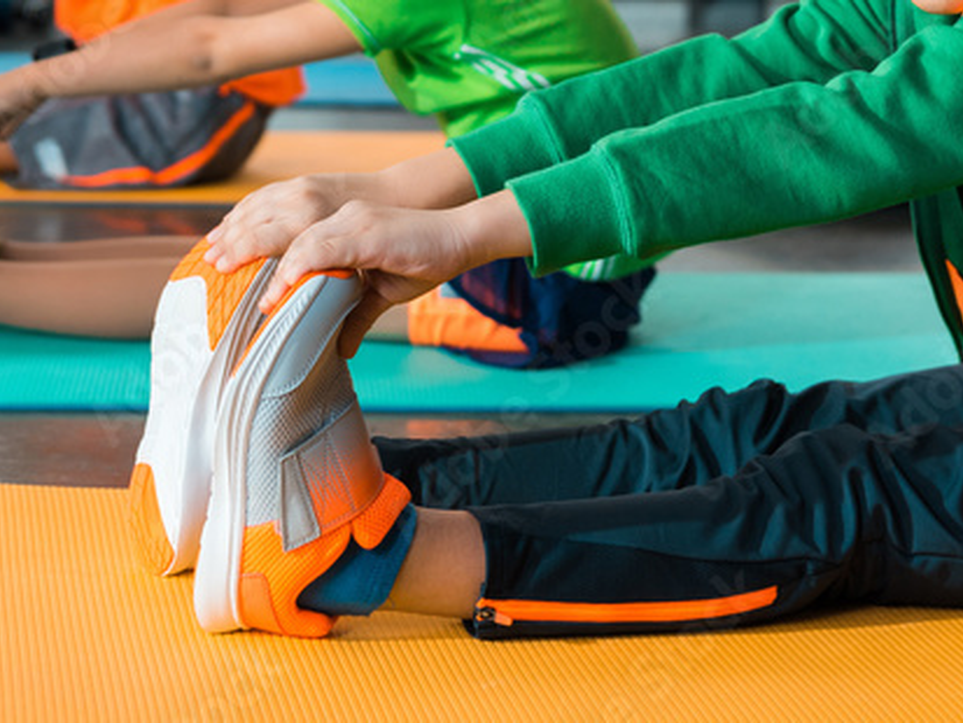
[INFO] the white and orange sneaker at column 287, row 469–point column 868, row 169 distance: 0.35 m
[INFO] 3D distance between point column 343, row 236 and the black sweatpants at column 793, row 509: 0.34 m
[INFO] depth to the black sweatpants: 1.48 m
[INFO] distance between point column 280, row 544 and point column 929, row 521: 0.38 m
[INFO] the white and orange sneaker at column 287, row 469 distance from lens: 1.41 m
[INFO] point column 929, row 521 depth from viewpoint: 1.50 m
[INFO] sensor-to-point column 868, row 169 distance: 1.32 m
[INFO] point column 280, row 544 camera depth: 1.41 m
